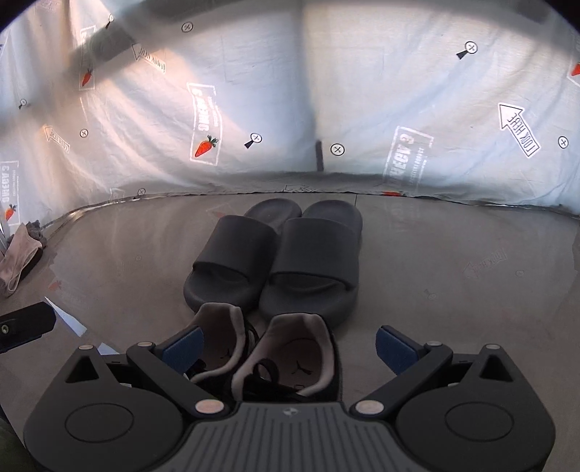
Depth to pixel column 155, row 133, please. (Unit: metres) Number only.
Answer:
0.606
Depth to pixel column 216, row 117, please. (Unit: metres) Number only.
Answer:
0.553
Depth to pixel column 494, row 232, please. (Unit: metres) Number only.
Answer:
0.404
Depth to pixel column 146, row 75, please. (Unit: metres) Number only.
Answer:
0.493
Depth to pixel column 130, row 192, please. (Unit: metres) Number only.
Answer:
0.729
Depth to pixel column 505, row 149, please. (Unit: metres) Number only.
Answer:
0.394
